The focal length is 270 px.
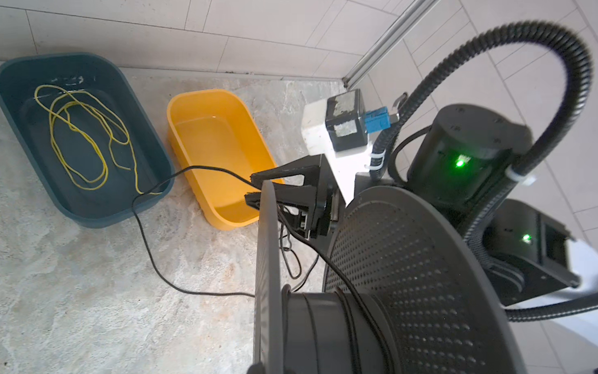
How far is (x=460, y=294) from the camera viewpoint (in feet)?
0.296

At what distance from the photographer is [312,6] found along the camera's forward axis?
2.104 ft

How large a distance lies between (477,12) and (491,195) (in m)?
0.663

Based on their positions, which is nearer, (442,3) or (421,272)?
(421,272)

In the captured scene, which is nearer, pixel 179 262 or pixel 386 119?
pixel 386 119

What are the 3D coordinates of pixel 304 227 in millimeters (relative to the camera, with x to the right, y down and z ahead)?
(4, 42, 293)

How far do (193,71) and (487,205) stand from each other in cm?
59.6

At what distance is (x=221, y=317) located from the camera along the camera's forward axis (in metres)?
0.428

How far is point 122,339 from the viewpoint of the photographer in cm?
33.9

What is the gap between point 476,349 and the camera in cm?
8.3

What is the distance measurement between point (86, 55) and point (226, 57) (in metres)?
0.298

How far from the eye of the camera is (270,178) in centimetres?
30.0

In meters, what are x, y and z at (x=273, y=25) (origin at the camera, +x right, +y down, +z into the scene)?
(-0.062, -0.321, 0.630)

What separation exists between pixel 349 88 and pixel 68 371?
0.951m

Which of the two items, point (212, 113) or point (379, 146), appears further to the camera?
point (212, 113)

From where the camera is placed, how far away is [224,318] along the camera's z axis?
0.430 meters

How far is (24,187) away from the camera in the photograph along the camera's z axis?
0.344 m

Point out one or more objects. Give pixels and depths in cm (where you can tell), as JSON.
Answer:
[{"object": "black cable", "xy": [149, 252]}, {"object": "grey spool", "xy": [417, 299], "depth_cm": 11.0}]
